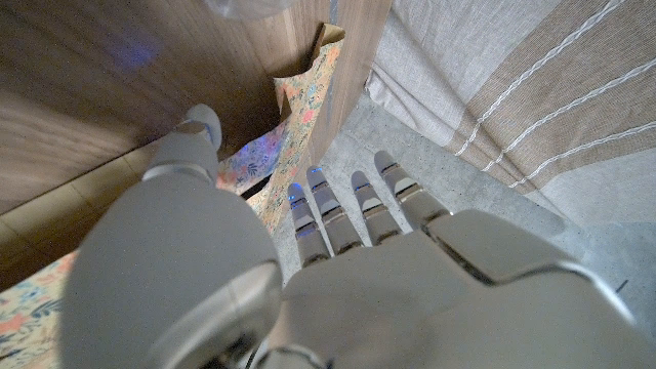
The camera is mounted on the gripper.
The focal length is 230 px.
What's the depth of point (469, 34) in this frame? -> Around 18.2 inches
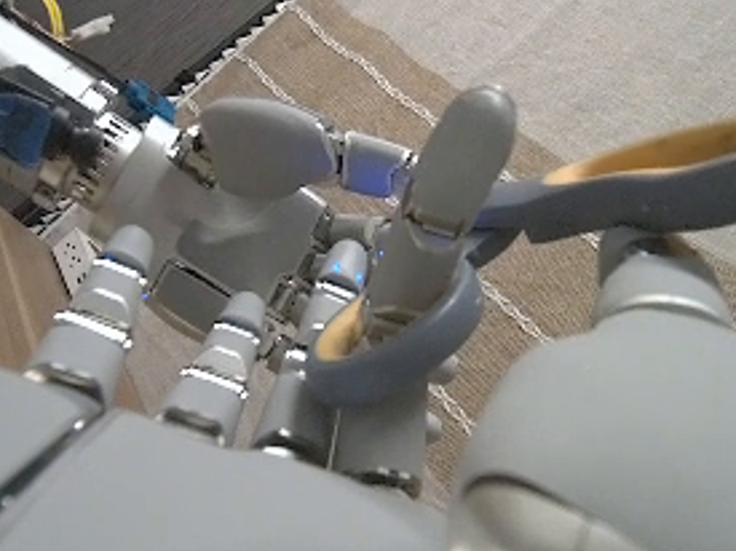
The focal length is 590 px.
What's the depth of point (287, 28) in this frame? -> Around 38.4 inches
